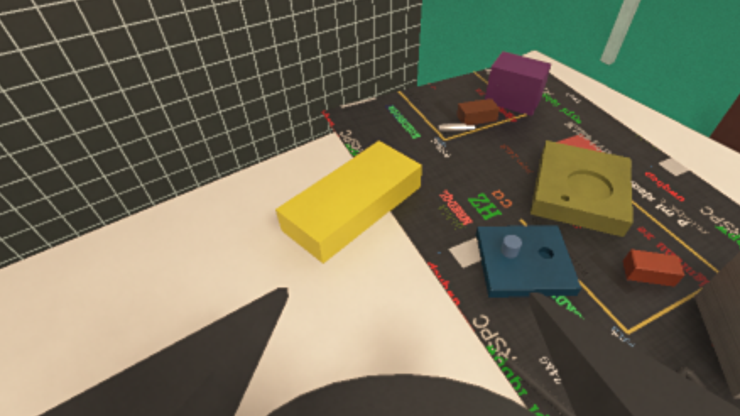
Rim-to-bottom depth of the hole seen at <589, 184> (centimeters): 0.6 centimeters
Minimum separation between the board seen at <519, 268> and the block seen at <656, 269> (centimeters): 4.7 centimeters
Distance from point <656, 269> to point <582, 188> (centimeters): 10.5 centimeters
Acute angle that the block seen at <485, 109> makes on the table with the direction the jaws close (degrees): 18°
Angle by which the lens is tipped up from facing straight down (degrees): 45°
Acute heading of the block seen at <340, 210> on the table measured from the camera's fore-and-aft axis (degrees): 45°
